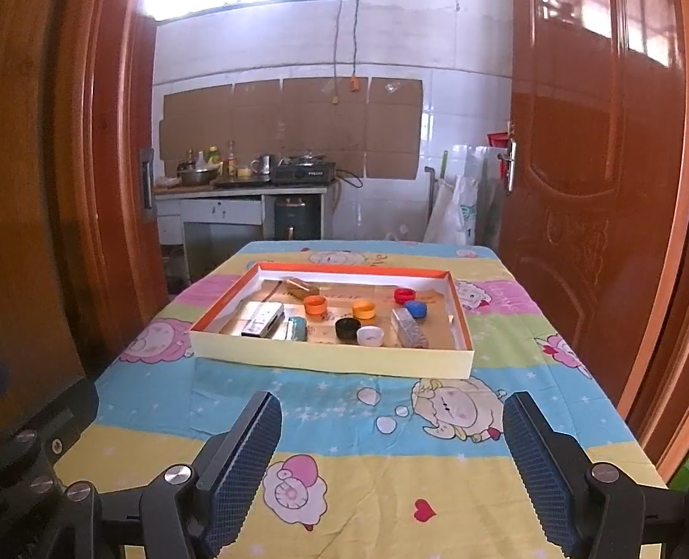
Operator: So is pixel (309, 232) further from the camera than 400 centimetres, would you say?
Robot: nope
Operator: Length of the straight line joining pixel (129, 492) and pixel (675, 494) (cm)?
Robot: around 13 centimetres
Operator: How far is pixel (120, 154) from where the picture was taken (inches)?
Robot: around 16 inches
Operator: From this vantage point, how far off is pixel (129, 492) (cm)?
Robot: around 7 centimetres
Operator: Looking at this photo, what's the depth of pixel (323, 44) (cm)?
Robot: around 207 centimetres
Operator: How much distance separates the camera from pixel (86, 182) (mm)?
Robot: around 351 millimetres
